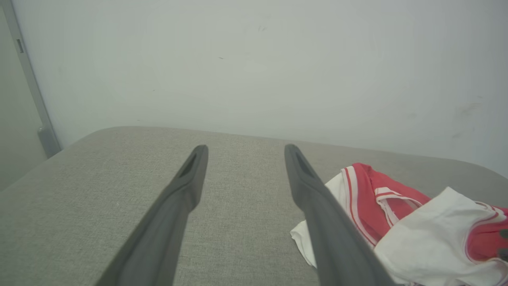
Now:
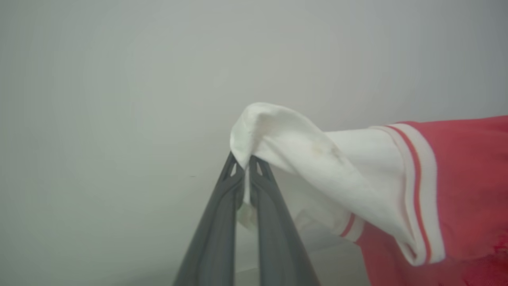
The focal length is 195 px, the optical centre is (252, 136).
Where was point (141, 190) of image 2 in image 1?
[174, 58]
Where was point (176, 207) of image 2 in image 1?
[195, 80]
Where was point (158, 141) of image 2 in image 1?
[196, 20]
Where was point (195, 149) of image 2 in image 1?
[220, 34]
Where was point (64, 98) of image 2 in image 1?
out of view
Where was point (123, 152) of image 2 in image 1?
[168, 23]
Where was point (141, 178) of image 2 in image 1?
[176, 48]
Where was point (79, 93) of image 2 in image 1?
out of view
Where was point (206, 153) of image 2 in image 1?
[227, 39]
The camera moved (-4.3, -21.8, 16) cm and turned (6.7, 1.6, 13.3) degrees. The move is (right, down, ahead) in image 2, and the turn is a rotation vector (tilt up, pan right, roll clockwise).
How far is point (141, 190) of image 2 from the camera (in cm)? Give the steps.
In image 1: (174, 58)
Lens distortion: small
Corrected for the turn = (174, 58) rotated by (-6.7, -1.6, -13.3) degrees = (157, 102)
Disparity in y = 102 - 190 = -88 px
Pixels from centre = 102 - 136 = -34 px
Depth = (focal length * move down - pixels from centre * move ahead) / disparity = (195 * (-21.8) - (-34) * 16) / (-88) = (-4251 - (-544)) / (-88) = -3707 / (-88) = 42.1 cm
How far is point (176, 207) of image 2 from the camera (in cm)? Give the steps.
In image 1: (195, 80)
Lens distortion: small
Corrected for the turn = (195, 80) rotated by (-6.7, -1.6, -13.3) degrees = (182, 118)
Disparity in y = 118 - 207 = -89 px
Pixels from centre = 118 - 136 = -18 px
Depth = (focal length * move down - pixels from centre * move ahead) / disparity = (195 * (-21.8) - (-18) * 16) / (-89) = (-4251 - (-288)) / (-89) = -3963 / (-89) = 44.5 cm
